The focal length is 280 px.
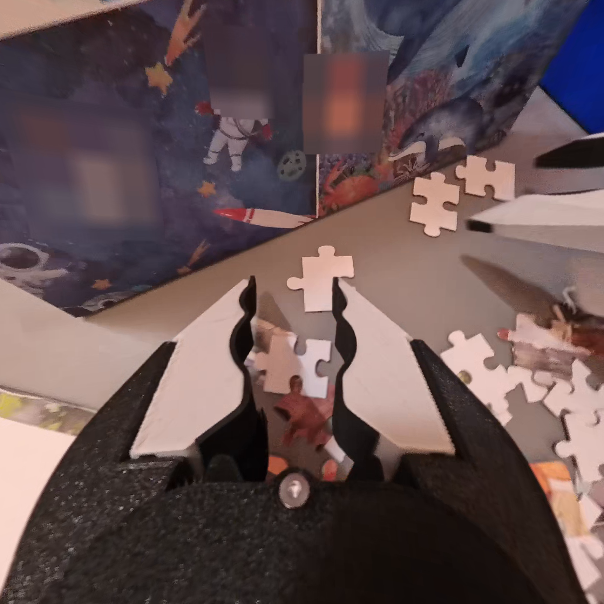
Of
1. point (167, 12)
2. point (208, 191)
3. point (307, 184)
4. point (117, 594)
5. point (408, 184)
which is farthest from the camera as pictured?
point (408, 184)

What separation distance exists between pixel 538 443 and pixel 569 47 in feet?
0.86

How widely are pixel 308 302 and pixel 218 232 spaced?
64mm

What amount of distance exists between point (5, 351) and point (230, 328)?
14.7 centimetres

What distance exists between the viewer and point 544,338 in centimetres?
17.3

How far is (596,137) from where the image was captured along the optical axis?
0.490 ft

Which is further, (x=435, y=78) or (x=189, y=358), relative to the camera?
(x=435, y=78)

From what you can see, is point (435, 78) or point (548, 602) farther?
point (435, 78)

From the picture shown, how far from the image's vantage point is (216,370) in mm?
81

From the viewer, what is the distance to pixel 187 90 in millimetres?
96

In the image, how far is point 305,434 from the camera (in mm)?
150

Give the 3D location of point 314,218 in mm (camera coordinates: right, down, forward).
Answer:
(8, -52, 180)

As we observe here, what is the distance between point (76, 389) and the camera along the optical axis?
0.485 feet

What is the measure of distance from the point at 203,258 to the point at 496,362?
0.599ft

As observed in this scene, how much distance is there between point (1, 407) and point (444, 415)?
205 mm

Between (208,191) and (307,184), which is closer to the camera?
(208,191)

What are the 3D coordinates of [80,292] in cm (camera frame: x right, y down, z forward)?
(-11.2, -0.5, 14.2)

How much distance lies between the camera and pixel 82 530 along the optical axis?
4.8 cm

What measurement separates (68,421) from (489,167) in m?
0.30

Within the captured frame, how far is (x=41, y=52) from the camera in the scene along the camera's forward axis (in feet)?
0.24

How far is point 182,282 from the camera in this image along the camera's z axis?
167 millimetres

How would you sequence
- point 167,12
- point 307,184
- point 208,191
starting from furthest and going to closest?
point 307,184 → point 208,191 → point 167,12

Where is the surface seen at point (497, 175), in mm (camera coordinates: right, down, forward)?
(137, -88, 201)
